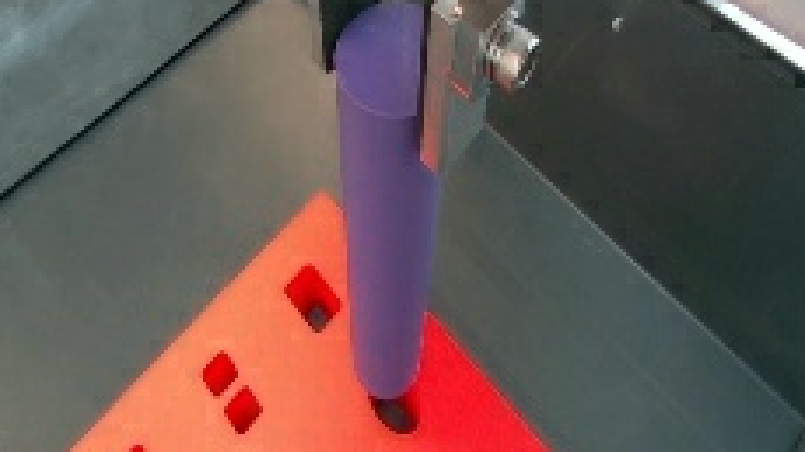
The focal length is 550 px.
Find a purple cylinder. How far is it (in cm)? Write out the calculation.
Location: (390, 201)
Opposite edges: (343, 202), (437, 196)
Size in pixels = sqrt((437 - 343)**2 + (202 - 196)**2) = 94 px
Physical size ~ 3.0 cm
Distance from the camera = focal length * physical size / size in pixels = 550 * 3.0 / 94 = 17.6 cm
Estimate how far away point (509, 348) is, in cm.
40.1
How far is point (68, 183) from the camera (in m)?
0.47
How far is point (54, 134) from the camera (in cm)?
48.3
